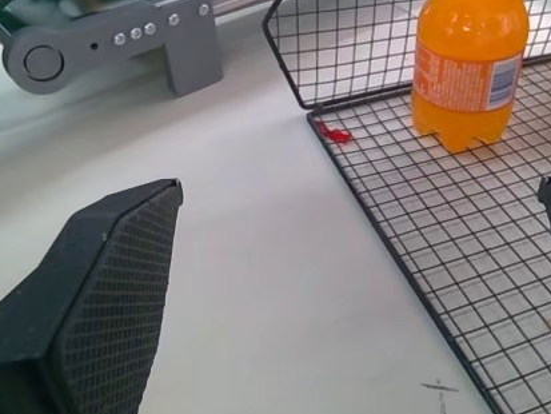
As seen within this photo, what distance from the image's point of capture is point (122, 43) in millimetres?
350

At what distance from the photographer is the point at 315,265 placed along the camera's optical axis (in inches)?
10.43

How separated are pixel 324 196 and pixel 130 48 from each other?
0.565ft

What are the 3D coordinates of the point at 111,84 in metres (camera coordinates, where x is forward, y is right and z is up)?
(0.428, -0.132, 0.099)

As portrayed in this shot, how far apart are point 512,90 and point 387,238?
116 mm

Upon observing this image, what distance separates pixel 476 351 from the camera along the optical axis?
222 mm

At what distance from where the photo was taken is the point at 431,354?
0.224 m

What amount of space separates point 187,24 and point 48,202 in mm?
155

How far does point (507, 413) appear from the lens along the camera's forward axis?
0.662 ft

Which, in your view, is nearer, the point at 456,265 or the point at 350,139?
the point at 456,265

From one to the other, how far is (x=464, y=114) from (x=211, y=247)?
6.35 inches

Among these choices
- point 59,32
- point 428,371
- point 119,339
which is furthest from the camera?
point 59,32

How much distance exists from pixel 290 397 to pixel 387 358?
44 mm

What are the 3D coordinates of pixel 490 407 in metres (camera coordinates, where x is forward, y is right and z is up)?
(0.205, 0.084, -0.078)

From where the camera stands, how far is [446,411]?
206mm

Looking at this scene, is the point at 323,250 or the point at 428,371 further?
the point at 323,250

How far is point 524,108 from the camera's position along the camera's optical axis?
345mm

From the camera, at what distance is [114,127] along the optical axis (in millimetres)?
383

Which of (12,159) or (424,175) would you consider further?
(12,159)

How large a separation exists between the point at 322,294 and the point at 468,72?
0.470ft

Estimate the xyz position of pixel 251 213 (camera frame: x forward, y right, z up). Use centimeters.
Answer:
(29.8, -1.3, -0.3)

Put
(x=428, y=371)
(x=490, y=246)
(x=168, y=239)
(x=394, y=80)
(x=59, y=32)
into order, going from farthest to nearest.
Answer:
(x=394, y=80)
(x=59, y=32)
(x=490, y=246)
(x=428, y=371)
(x=168, y=239)

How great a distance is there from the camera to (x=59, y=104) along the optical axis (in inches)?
16.32
